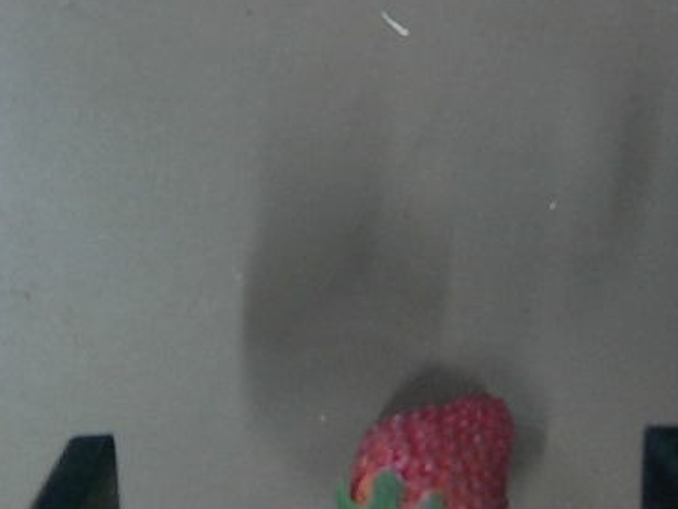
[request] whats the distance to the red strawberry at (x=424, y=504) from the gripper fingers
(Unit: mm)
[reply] Looks like 13mm.
